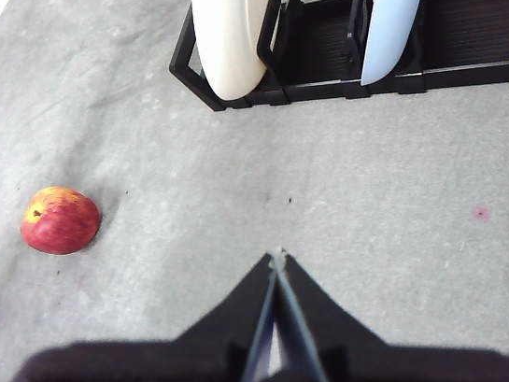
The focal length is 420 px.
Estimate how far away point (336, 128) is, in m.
0.398
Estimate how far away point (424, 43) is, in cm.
38.0
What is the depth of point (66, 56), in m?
0.676
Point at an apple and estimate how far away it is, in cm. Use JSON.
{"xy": [62, 219], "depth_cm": 44.1}
